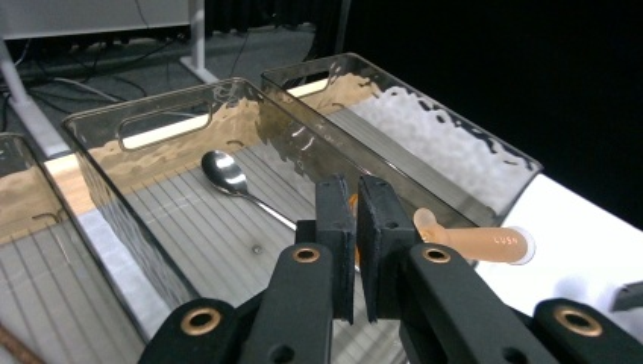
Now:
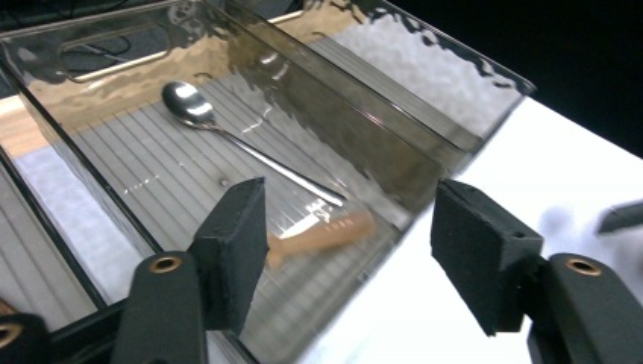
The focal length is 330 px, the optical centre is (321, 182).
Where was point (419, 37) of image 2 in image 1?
[433, 115]
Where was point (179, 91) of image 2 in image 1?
[219, 163]
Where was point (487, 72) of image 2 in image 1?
[497, 150]
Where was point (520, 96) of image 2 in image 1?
[530, 173]
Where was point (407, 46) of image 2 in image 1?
[422, 122]
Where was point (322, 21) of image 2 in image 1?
[342, 95]
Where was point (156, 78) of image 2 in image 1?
[195, 144]
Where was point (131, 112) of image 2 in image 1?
[170, 177]
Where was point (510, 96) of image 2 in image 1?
[519, 172]
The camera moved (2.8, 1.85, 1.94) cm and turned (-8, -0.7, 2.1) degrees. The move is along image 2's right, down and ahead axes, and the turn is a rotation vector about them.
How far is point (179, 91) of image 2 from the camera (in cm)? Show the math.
Match in image 1: (219, 163)
Lens distortion: small
Corrected for the turn = (219, 163) rotated by (8, 0.7, -2.1) degrees = (220, 120)
Parallax in x = 220 − 179 = 41 px
Pixels from centre = 220 − 321 = -101 px
Depth = (focal length × move right − pixels from centre × move ahead) ÷ parallax = (330 × 2.8 − (-101) × 1.94) ÷ 41 = (924 − (-195.94)) ÷ 41 = 1119.94 ÷ 41 = 27.3 cm
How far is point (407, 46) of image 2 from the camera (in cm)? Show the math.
Match in image 1: (422, 122)
Lens distortion: small
Corrected for the turn = (422, 122) rotated by (8, 0.7, -2.1) degrees = (427, 69)
Parallax in y = 69 − 46 = 23 px
Pixels from centre = 69 − 182 = -113 px
Depth = (focal length × move down − pixels from centre × move ahead) ÷ parallax = (330 × 1.85 − (-113) × 1.94) ÷ 23 = (610.5 − (-219.22)) ÷ 23 = 829.72 ÷ 23 = 36.1 cm
